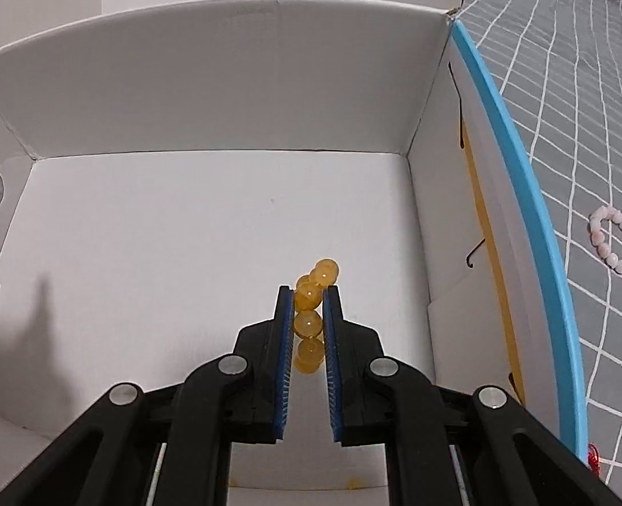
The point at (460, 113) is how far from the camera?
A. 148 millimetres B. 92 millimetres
A
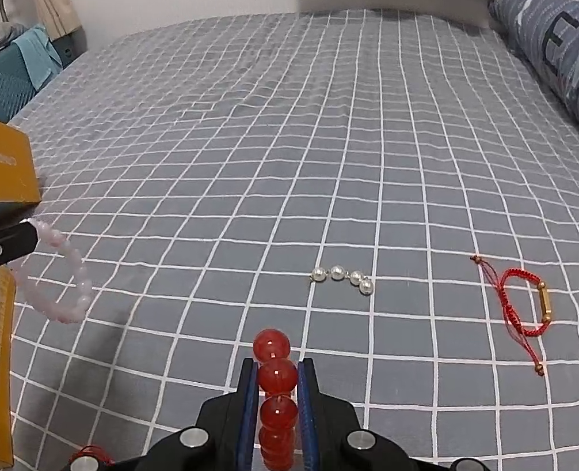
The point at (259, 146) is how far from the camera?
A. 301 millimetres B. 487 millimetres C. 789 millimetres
B
